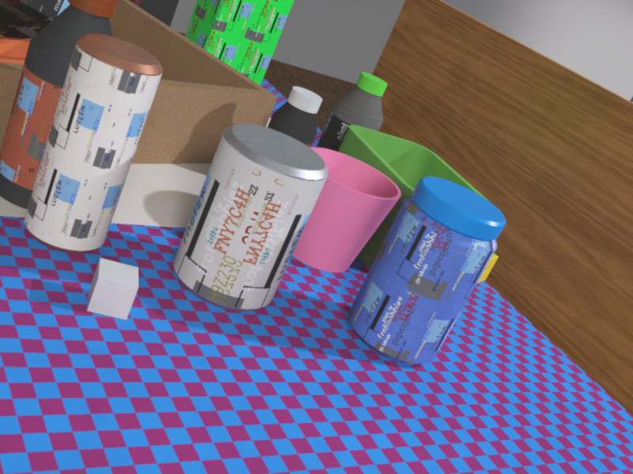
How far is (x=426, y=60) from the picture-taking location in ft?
4.109

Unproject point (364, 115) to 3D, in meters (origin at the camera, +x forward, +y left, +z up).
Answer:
(0.806, -0.049, 0.125)

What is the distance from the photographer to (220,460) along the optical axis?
393 mm

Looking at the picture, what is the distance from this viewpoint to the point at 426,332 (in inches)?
21.35

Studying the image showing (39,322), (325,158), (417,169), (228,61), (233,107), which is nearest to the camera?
(39,322)

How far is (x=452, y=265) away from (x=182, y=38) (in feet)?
1.489

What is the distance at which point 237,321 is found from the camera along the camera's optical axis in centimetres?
51.8

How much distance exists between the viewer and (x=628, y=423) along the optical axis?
62.3cm

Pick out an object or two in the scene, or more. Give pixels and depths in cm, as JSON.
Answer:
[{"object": "cup", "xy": [344, 212], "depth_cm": 61.1}, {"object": "jar", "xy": [426, 271], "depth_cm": 52.4}]

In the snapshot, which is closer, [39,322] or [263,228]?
[39,322]

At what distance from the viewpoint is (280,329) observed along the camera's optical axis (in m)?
0.532

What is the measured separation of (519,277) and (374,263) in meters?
0.550

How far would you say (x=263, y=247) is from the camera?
50.5cm

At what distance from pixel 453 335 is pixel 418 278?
12.9 cm

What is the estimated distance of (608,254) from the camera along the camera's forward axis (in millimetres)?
953

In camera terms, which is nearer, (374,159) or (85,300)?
(85,300)

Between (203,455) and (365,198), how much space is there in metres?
0.272

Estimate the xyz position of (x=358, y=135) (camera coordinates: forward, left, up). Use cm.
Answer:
(74.6, -4.0, 9.7)
